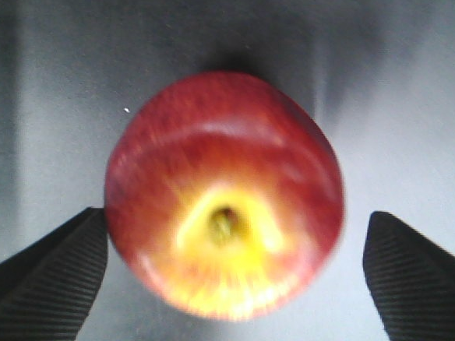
how far the apple located at (x=223, y=191) from gripper fingers
[a] 2 centimetres
[b] 1 centimetre
Answer: a
